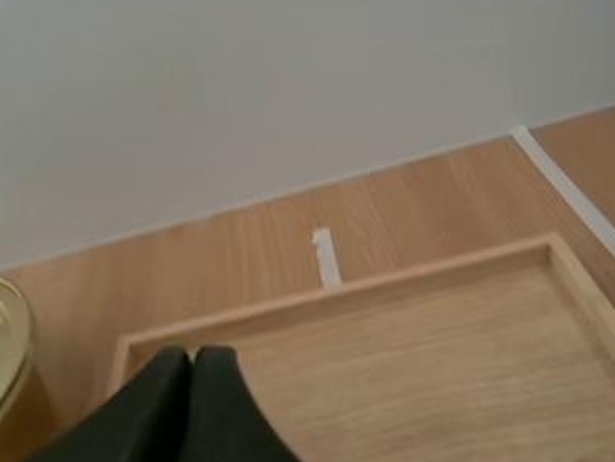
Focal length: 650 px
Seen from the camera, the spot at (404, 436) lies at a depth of 30.4cm.
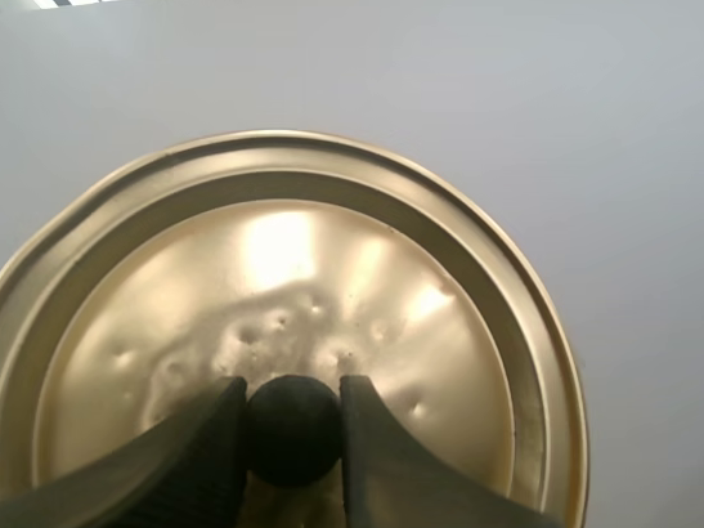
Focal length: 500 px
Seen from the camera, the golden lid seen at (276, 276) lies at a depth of 15.8cm.
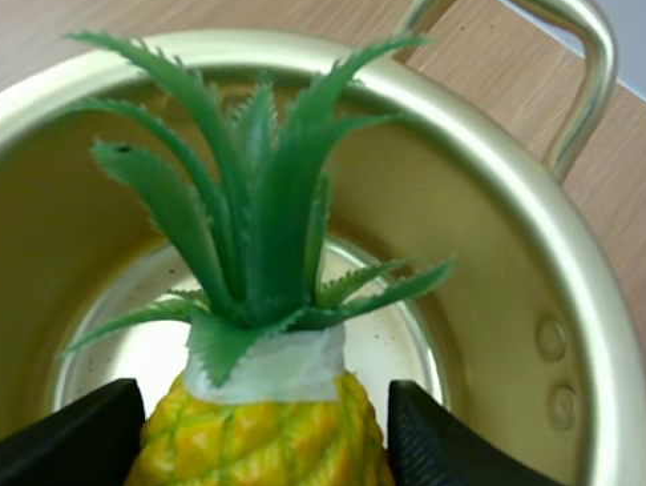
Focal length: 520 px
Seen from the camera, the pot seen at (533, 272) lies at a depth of 11.6cm.
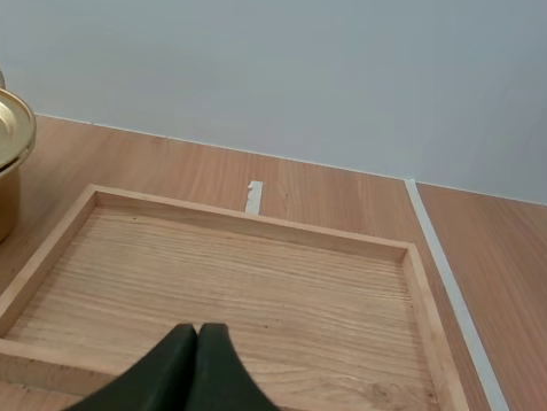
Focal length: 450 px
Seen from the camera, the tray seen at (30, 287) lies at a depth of 25.3cm.
